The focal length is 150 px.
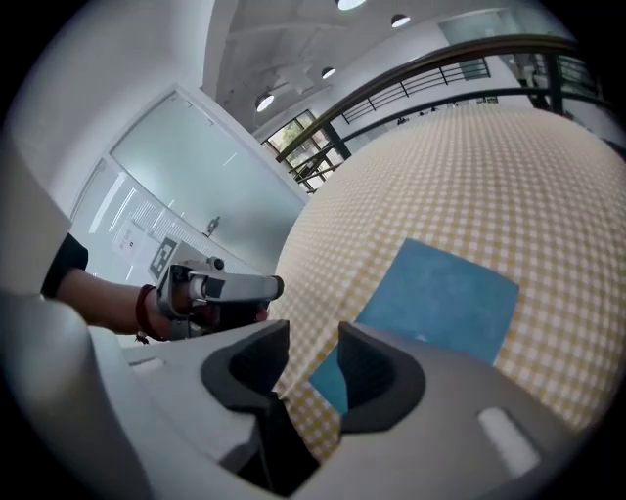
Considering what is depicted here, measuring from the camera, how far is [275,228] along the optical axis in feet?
5.69

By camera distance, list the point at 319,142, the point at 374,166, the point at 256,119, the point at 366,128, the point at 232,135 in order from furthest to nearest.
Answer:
the point at 319,142, the point at 256,119, the point at 232,135, the point at 366,128, the point at 374,166

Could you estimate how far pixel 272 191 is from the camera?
5.373ft

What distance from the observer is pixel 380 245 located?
10.06 inches

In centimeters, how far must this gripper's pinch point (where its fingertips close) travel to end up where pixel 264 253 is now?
170.9

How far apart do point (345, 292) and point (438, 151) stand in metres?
0.42

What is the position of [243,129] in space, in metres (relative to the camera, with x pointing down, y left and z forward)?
(-1.290, 0.778, 1.250)

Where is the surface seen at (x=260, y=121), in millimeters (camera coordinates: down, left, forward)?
(-3986, 1700, 3638)

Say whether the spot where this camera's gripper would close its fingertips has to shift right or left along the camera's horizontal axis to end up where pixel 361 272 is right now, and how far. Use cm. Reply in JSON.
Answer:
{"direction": "right", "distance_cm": 9.1}

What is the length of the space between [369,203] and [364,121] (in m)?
8.00

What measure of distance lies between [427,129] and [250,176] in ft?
5.30

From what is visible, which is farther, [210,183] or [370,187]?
[210,183]

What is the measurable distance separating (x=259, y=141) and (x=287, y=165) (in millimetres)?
1511

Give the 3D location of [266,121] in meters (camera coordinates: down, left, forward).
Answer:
(-4.058, 1.543, 3.738)

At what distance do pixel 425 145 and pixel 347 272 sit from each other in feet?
1.41

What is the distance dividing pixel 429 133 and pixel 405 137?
9.8cm

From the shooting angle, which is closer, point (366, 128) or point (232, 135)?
point (366, 128)

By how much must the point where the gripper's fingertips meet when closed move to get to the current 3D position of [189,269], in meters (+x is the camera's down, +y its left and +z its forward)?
(-0.027, 0.143, 0.037)

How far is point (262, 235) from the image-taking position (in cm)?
166.6

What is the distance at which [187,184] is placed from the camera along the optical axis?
1115 mm

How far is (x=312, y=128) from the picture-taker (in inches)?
40.29

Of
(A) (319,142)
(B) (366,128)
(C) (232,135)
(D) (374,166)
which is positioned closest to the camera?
(D) (374,166)

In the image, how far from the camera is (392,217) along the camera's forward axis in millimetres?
270

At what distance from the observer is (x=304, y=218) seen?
1.853 ft

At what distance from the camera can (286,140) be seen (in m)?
5.26

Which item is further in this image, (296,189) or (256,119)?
(256,119)
